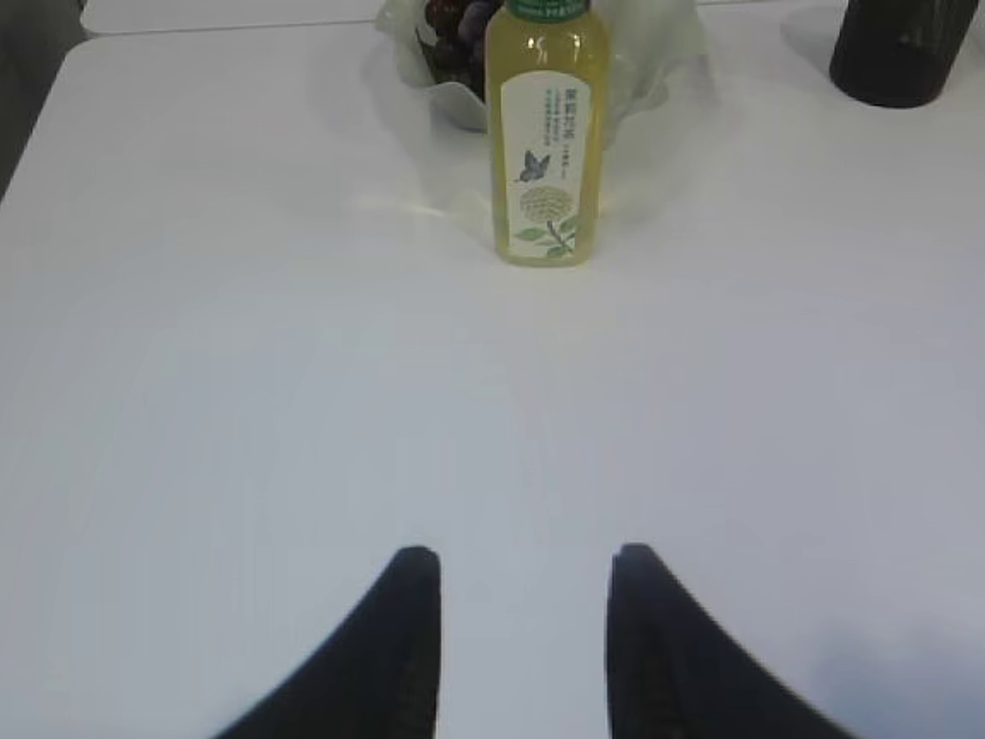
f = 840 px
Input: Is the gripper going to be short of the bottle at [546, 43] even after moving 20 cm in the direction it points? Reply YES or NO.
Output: YES
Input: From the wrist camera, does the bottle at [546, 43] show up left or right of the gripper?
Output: right
